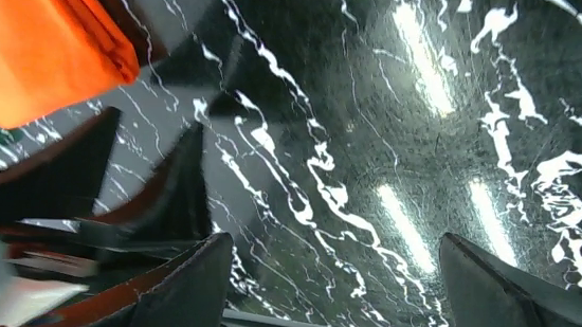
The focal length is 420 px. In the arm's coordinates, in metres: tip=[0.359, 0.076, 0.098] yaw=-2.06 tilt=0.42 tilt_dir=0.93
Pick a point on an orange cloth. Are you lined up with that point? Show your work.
Orange cloth: at (64, 51)
Going straight down, the gripper lands at: (409, 104)
Error right in the picture ~ -0.205 m
Error up in the picture ~ 0.002 m
Picture right, in the arm's axes = (cos(yaw), sin(yaw)) = (cos(-2.06), sin(-2.06)) = (-0.470, -0.883)
Picture up, in the arm's axes = (-sin(yaw), cos(yaw)) = (0.883, -0.470)
Move = error right * picture right + error up * picture up = -0.205 * (-0.470, -0.883) + 0.002 * (0.883, -0.470) = (0.098, 0.180) m
New position = tip + move = (0.359, 0.076) + (0.098, 0.180) = (0.457, 0.256) m
Distance to move = sqrt(0.098**2 + 0.180**2) = 0.205 m
Lined up (within 0.02 m)? 0.205 >= 0.02, so no
